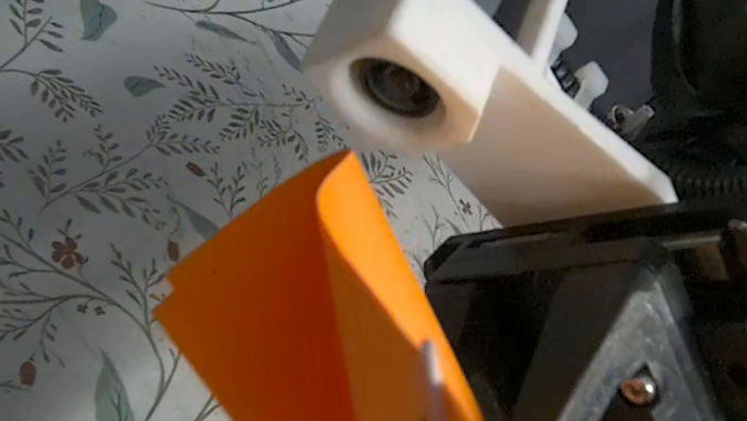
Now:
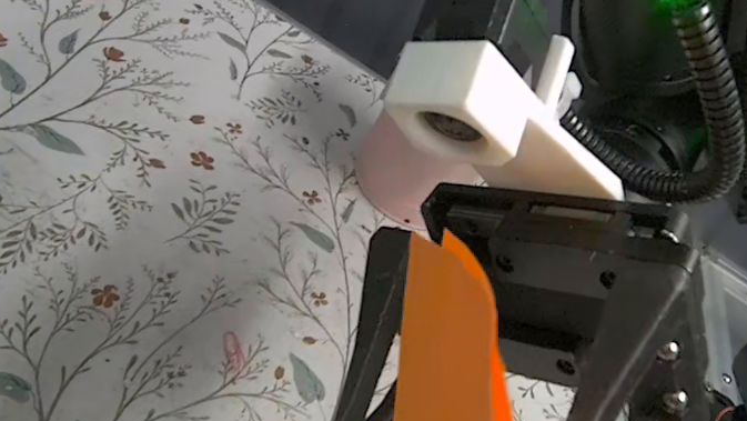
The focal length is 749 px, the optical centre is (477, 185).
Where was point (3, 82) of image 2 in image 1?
out of view
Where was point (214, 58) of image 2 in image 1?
hidden
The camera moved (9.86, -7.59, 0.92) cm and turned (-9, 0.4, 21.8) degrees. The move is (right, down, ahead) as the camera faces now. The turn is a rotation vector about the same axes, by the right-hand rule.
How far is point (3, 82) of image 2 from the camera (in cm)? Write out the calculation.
Same point in image 1: out of view, so can't triangulate
Estimated depth ≈ 47.2 cm
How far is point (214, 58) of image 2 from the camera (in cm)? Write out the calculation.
Same point in image 1: hidden, so can't triangulate
Estimated depth ≈ 59.6 cm
